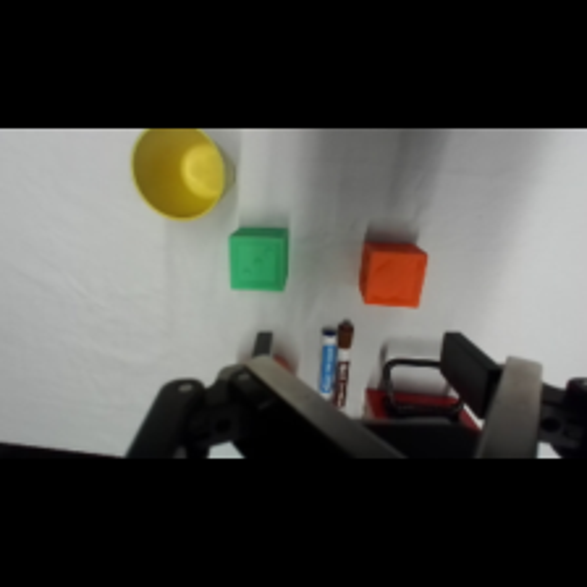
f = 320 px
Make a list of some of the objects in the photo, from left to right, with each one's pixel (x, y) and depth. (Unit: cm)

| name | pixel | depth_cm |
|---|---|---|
| yellow cup | [182, 174] | 33.8 |
| green cube | [258, 255] | 31.6 |
| blue marker | [328, 336] | 38.4 |
| brown marker | [344, 331] | 38.1 |
| orange cube | [391, 273] | 31.4 |

